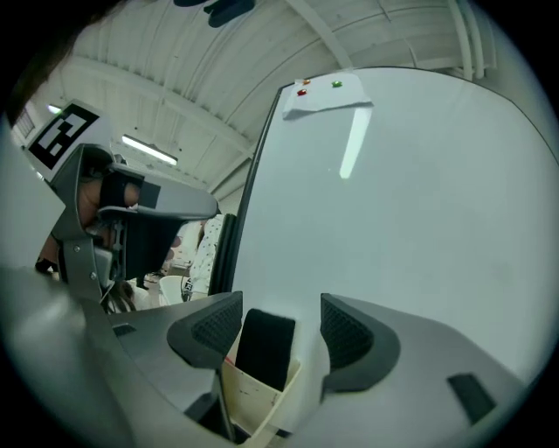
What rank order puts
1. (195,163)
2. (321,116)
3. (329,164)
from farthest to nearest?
(195,163) > (321,116) > (329,164)

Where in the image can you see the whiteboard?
(410, 219)

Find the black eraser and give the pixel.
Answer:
[265,350]

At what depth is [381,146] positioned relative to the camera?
0.139 m

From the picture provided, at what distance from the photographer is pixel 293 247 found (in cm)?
15.4

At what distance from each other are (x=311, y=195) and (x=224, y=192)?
331.2 cm

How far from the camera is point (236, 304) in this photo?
9.6 cm

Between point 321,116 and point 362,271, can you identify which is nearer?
point 362,271

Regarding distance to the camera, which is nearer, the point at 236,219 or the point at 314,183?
the point at 314,183

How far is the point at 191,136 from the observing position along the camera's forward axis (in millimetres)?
1776

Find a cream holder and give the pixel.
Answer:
(253, 398)

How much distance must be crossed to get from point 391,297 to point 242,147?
89.97 inches

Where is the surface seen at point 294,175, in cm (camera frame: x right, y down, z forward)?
(2.3, -7.5, 18.8)

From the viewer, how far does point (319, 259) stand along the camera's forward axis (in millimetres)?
136

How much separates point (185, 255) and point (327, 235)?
16.529 feet

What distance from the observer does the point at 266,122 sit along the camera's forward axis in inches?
11.50

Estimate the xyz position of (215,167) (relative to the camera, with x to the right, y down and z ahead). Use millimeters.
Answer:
(-1380, -1269, 2558)

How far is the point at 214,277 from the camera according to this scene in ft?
0.596

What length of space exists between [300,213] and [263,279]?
95mm

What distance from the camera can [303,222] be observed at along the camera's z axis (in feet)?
0.520
